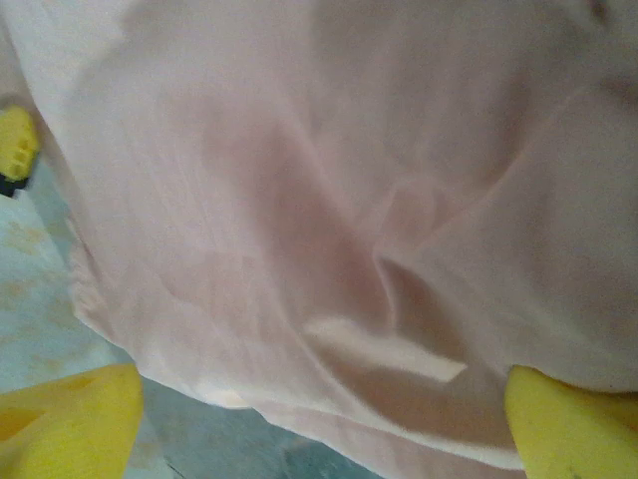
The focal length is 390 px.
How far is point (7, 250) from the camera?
0.639m

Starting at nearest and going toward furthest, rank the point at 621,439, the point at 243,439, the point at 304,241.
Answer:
the point at 621,439 < the point at 304,241 < the point at 243,439

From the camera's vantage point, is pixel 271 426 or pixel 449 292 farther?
pixel 271 426

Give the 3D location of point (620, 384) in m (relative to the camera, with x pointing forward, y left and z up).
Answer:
(0.080, -0.062, -0.031)

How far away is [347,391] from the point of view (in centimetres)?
13.8

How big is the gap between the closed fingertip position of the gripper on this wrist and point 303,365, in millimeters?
63

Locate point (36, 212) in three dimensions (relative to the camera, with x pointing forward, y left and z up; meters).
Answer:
(0.672, 0.500, 0.042)

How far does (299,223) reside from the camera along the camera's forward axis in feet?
0.484

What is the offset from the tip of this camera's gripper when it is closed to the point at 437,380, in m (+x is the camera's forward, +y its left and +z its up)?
(0.028, -0.035, -0.010)

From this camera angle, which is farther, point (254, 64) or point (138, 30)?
point (138, 30)

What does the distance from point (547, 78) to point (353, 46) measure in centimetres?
5.1

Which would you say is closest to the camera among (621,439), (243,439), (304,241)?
(621,439)

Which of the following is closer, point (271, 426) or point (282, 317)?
point (282, 317)

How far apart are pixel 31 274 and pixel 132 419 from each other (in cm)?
71.8

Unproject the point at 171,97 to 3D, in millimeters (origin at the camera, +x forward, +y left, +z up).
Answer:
(173, 67, 62)

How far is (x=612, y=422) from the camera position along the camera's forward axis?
65 mm

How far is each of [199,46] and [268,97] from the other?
0.037 meters

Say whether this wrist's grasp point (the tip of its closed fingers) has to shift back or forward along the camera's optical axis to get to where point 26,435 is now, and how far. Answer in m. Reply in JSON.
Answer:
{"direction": "back", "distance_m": 0.032}

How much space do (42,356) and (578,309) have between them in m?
0.781

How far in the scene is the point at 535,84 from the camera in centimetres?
8.4

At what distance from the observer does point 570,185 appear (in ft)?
0.271

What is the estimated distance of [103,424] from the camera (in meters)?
0.079

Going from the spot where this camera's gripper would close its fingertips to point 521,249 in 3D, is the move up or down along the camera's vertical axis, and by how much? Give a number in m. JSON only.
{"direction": "up", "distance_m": 0.032}

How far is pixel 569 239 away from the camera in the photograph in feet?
0.277

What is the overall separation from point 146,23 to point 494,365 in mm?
182

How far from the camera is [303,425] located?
18.0cm

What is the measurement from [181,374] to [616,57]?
0.237m
